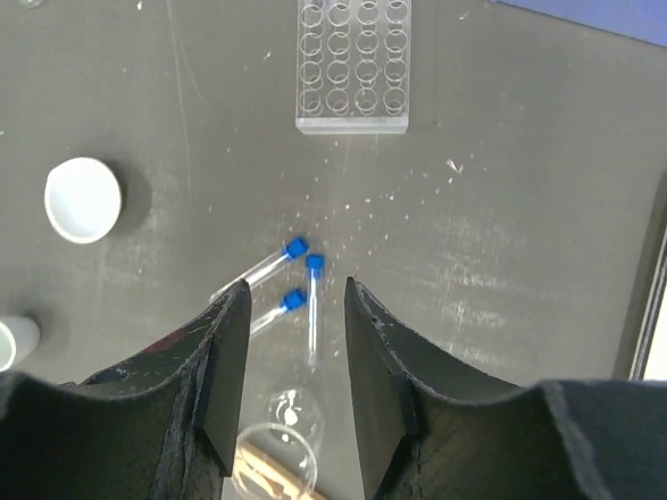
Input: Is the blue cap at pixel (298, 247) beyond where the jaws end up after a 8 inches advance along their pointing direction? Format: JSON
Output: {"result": false}
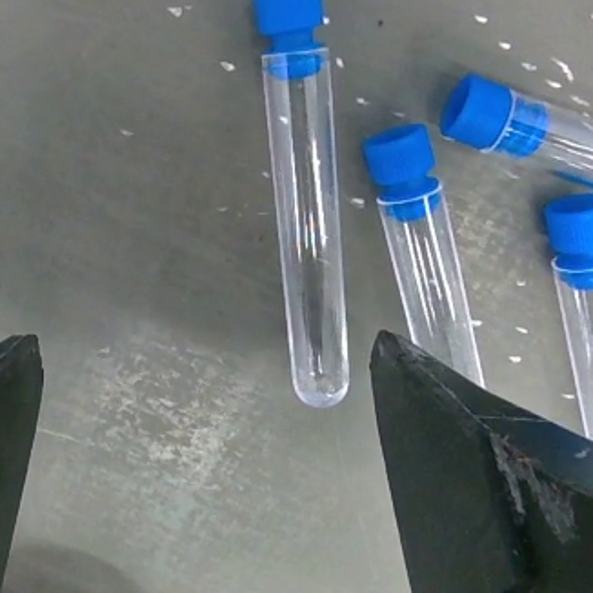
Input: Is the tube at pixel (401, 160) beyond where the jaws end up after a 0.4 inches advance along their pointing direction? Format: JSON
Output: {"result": true}
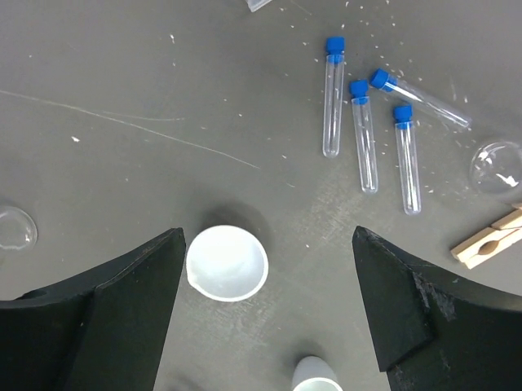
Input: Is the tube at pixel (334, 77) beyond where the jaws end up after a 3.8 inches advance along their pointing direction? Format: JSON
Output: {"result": true}
